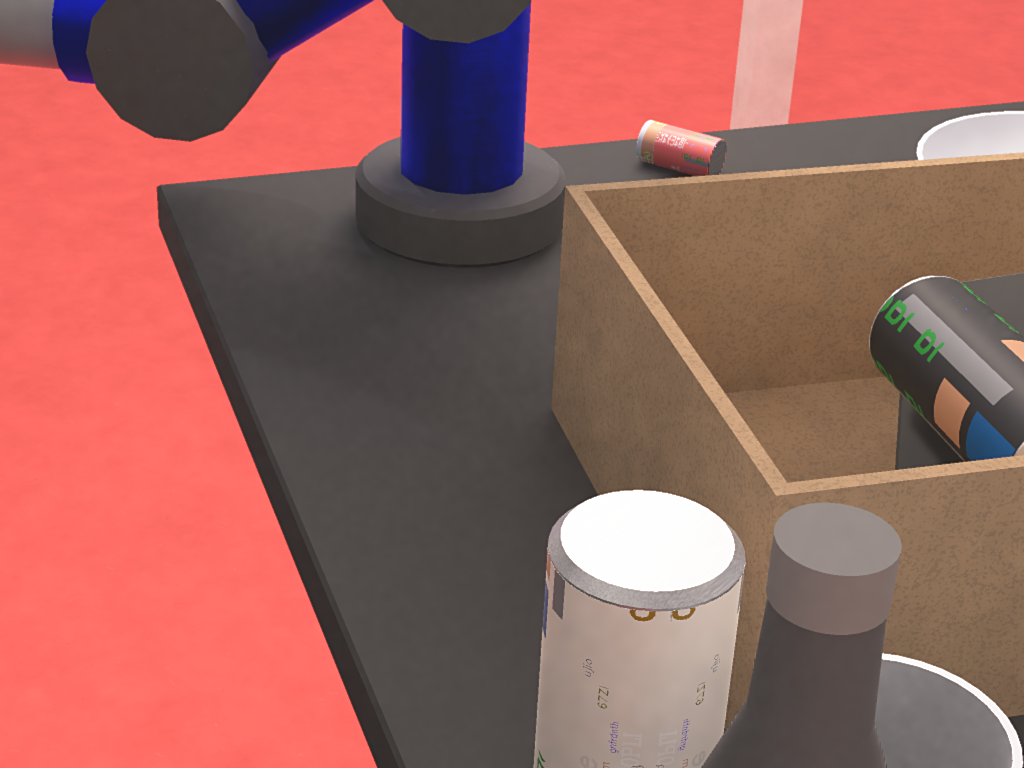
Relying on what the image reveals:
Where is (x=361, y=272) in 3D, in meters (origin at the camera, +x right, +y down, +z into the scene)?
(-0.083, -0.062, 1.061)

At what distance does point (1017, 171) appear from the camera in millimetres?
938

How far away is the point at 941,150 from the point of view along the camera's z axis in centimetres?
117.4

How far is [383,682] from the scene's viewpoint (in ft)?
2.492

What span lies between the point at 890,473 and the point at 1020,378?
104mm

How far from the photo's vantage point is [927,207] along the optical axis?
93.5 cm

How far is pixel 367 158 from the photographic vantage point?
1109mm

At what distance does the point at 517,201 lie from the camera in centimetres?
106.7

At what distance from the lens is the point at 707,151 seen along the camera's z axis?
1173mm

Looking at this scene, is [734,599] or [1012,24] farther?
[1012,24]

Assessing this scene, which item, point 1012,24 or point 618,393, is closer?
point 618,393

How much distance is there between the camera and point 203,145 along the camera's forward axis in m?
3.101

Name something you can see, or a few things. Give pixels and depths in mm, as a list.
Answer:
- battery (680, 149): 1180 mm

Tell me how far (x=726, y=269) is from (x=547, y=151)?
12.51 inches

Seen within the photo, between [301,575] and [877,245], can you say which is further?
[877,245]

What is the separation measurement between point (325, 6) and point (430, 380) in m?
0.217

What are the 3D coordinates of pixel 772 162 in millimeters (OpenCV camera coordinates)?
(165, -140, 1216)

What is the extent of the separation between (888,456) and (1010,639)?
190 millimetres
